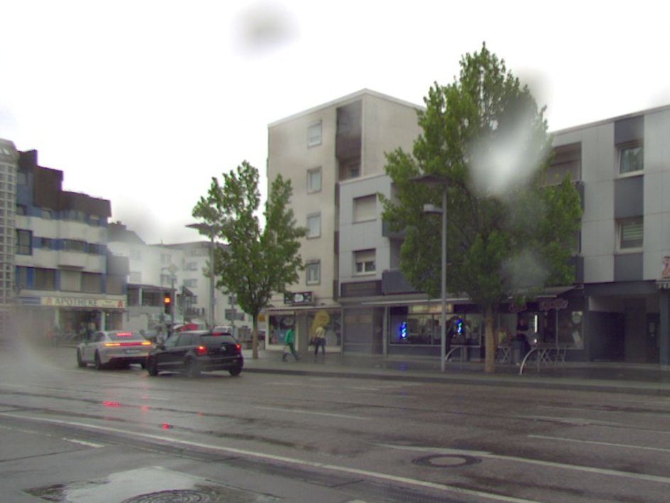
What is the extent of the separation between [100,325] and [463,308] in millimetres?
57703

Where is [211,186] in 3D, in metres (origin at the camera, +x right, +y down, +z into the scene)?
(-5.83, -2.97, 35.77)

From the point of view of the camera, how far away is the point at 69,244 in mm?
75236

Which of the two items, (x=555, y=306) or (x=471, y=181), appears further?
(x=555, y=306)

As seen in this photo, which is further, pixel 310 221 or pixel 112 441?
pixel 310 221

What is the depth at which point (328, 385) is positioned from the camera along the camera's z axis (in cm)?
2042

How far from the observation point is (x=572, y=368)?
26.5m

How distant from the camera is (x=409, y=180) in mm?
23670

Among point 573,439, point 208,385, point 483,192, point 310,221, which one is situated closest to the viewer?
point 573,439

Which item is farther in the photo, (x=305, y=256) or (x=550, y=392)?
(x=305, y=256)

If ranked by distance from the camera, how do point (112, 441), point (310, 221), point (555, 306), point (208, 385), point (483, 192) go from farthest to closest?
point (310, 221)
point (555, 306)
point (483, 192)
point (208, 385)
point (112, 441)

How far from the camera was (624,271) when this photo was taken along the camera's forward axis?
2505 cm

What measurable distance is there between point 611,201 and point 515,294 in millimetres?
5582

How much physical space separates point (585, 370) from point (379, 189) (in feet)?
48.8

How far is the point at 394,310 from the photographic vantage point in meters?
32.4

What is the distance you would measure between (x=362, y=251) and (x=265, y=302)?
557 cm

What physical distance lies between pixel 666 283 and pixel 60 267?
6387 centimetres

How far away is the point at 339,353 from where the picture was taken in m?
42.7

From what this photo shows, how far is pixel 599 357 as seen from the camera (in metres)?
26.4

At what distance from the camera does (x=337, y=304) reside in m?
38.5

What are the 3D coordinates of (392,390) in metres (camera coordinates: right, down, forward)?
(1.52, 3.53, 18.38)

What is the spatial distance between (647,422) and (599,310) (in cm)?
1705

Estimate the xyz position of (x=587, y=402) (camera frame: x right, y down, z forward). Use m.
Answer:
(5.14, 2.97, 13.77)
